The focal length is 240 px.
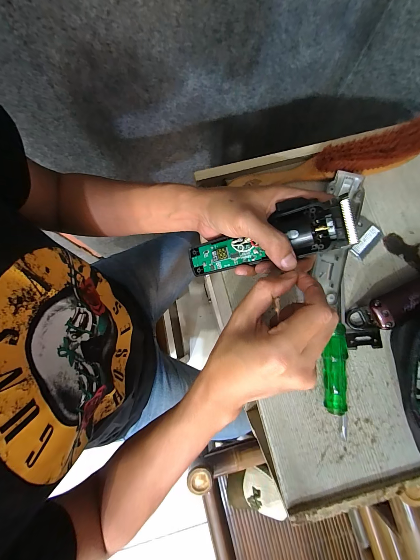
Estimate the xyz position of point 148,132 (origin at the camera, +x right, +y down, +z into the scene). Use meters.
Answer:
(-0.126, -0.304, 0.497)

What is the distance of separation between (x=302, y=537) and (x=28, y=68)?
1208 millimetres

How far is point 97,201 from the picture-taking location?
32.4cm

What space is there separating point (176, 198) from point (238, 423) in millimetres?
592

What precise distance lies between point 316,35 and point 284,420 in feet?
1.948

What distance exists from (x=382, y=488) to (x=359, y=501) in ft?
0.089

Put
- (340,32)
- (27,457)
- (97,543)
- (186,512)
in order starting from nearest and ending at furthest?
(27,457)
(97,543)
(340,32)
(186,512)

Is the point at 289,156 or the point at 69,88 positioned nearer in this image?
the point at 289,156

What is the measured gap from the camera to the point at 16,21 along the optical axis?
0.937 ft

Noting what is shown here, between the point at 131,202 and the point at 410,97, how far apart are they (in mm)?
417

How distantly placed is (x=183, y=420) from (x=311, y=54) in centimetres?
62.2

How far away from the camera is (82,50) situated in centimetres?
33.4

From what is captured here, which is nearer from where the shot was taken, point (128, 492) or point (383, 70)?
point (128, 492)

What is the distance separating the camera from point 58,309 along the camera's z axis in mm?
259

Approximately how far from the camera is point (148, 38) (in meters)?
0.340

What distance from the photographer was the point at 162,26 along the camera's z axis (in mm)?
331

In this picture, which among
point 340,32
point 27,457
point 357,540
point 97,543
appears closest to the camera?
point 27,457

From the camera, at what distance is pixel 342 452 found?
252 mm

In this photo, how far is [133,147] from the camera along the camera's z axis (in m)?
0.524

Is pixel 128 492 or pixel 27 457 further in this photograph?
pixel 128 492

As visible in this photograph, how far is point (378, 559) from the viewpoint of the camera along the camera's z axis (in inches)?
23.66

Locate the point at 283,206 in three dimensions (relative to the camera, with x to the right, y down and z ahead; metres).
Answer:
(0.070, -0.071, 0.230)

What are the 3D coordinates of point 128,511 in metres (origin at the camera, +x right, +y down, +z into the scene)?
(-0.089, 0.254, 0.265)
